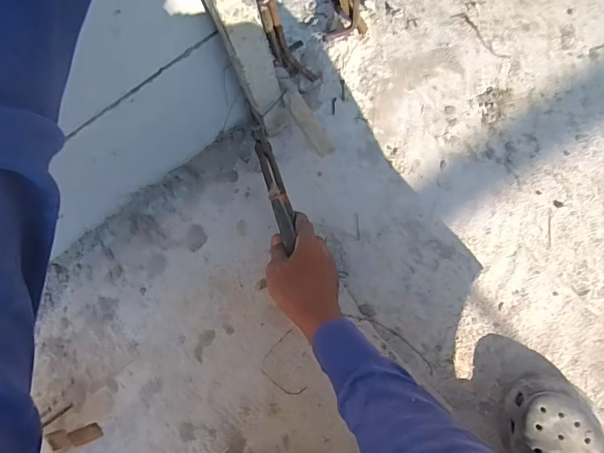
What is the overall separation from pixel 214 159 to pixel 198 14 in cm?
25.3

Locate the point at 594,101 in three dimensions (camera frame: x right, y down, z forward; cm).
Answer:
(38.8, -16.6, 61.3)

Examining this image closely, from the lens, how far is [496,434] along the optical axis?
55.4 centimetres

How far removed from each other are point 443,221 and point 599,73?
0.939 feet

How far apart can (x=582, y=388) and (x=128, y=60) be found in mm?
624

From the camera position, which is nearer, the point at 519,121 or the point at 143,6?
the point at 143,6

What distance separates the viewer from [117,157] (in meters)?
0.520

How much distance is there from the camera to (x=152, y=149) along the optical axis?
0.551 meters

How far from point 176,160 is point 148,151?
0.214 ft

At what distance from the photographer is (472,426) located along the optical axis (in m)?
0.565

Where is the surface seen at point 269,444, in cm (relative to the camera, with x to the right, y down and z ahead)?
(-4.1, 28.0, 59.3)

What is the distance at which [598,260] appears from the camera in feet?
1.917

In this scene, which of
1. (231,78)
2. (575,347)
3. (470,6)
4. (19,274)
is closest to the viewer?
(19,274)

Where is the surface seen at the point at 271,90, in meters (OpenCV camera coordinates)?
(-0.034, -0.151, 0.511)

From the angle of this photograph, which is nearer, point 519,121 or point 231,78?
point 231,78

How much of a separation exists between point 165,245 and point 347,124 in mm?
301

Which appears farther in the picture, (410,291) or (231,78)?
(410,291)

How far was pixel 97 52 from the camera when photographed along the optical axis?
1.208ft

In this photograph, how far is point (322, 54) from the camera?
63.8 cm

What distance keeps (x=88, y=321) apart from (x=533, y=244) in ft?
1.964

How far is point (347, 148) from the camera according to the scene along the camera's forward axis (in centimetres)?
62.9

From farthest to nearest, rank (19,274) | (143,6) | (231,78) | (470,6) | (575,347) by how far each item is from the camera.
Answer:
1. (470,6)
2. (575,347)
3. (231,78)
4. (143,6)
5. (19,274)

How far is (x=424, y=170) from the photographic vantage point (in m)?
0.620
